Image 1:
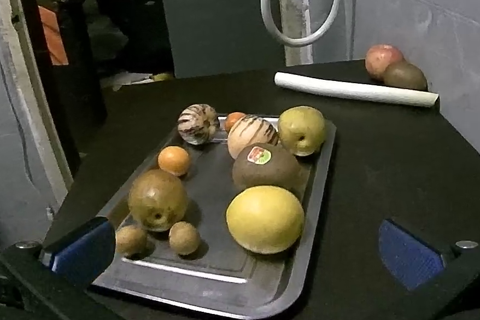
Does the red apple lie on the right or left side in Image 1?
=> right
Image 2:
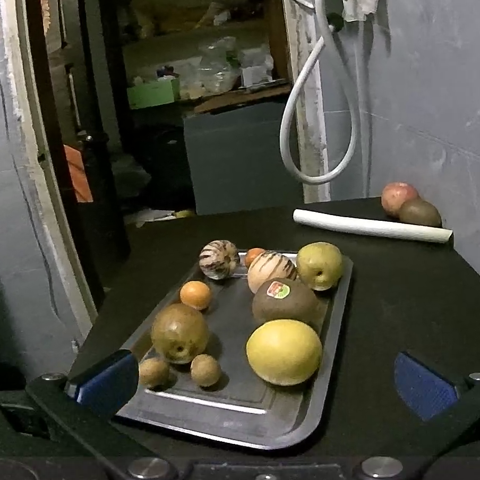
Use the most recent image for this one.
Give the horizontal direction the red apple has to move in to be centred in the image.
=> left
